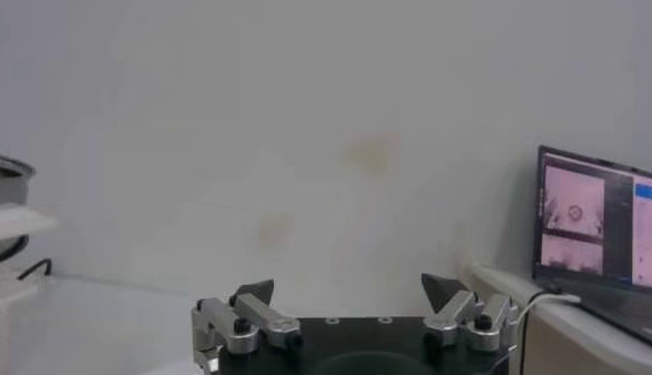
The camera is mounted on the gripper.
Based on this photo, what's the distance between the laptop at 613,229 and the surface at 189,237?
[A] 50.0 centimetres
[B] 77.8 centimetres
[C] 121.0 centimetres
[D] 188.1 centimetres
B
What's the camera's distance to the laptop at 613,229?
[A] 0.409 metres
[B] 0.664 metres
B
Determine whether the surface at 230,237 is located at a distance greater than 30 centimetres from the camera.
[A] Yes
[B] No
A
